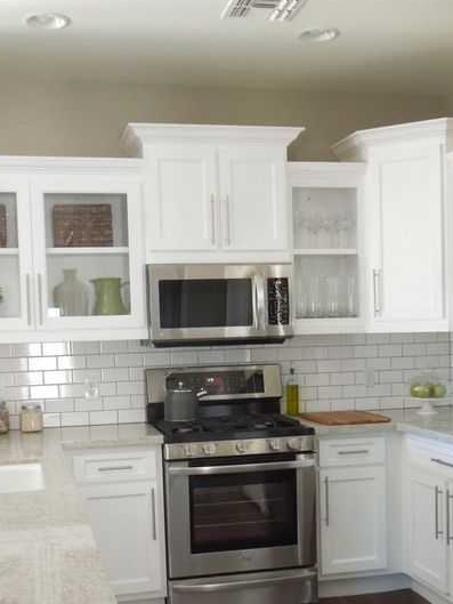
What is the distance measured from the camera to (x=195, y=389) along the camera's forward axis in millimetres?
4334

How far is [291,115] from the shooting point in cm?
473

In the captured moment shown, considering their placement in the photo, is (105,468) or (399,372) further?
(399,372)

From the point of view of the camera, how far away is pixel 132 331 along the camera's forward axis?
4087 millimetres

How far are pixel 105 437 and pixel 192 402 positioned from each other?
60 cm

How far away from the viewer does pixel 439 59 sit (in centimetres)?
423

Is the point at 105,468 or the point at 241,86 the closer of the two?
the point at 105,468

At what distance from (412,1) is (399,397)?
221 centimetres

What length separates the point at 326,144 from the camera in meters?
4.74

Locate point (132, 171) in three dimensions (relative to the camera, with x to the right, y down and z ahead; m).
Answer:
(-0.46, -0.64, 4.10)

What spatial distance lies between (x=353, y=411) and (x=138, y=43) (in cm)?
225

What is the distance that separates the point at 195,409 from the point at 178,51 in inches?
70.1

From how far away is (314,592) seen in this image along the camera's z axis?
3953 mm

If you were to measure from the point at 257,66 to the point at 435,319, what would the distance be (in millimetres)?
1564

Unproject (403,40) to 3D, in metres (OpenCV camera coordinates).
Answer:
(0.83, -1.21, 3.92)

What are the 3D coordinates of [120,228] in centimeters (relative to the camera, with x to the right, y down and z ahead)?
(-53, -36, 412)

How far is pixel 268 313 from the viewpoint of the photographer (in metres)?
4.15

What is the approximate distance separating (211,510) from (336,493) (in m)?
0.66

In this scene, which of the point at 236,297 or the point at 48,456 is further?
the point at 236,297

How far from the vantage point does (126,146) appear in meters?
4.39

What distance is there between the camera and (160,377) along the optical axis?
4329mm
